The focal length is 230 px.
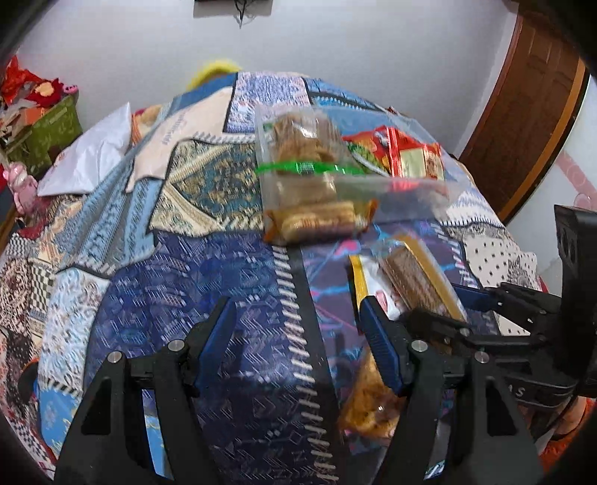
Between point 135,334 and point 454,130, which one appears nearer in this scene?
point 135,334

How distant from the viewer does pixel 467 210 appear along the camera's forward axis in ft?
0.980

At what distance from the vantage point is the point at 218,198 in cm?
25.7

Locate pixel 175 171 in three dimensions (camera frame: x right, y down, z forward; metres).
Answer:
(-0.175, -0.098, 0.281)

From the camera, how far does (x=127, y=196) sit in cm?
26.5

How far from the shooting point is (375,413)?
101mm

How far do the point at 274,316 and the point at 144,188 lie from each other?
0.244 meters

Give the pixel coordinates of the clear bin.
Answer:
(406,186)

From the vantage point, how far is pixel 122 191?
0.270 meters

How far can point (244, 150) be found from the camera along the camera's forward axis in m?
0.321

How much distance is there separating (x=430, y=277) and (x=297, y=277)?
10.9 centimetres

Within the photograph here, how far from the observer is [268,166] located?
16.3 cm

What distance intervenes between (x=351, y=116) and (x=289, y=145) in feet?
0.638

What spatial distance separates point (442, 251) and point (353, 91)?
141.9 cm

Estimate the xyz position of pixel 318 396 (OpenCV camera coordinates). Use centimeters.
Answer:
(1.3, 10.6, 13.1)

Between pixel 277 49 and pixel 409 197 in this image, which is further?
pixel 277 49

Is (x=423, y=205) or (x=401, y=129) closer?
(x=423, y=205)

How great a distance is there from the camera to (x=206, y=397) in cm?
12.4
